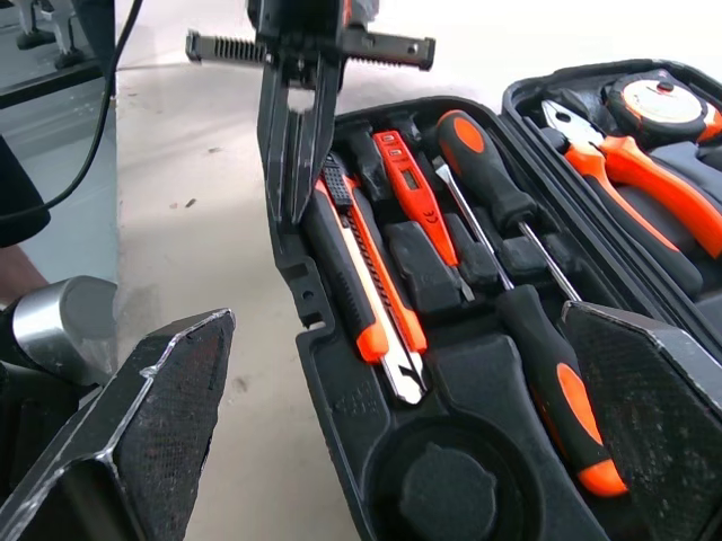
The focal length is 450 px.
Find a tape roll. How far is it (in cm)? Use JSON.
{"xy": [663, 104], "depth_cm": 25.5}
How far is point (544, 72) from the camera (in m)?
0.32
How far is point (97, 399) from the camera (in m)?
0.06
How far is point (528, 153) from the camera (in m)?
0.24
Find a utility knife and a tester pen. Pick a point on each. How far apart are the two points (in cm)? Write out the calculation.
Utility knife: at (367, 294), depth ≈ 19.3 cm
Tester pen: at (407, 191), depth ≈ 23.4 cm
Gap across the image ≈ 5.7 cm
Depth gap = 23.4 − 19.3 = 4.1 cm
Total distance = √(gap across the image² + depth gap²) = √(5.7² + 4.1²) = 7.0 cm
